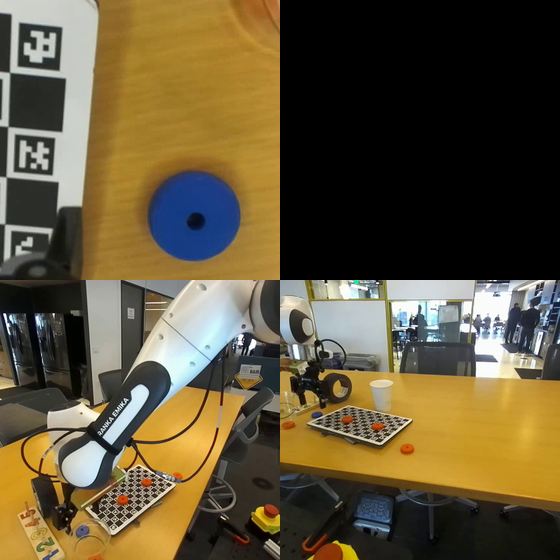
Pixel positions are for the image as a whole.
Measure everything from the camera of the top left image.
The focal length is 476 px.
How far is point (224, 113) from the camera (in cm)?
19.4
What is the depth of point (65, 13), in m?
0.16
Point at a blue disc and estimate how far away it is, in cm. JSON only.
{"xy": [195, 215], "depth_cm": 19.9}
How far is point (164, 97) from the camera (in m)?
0.19
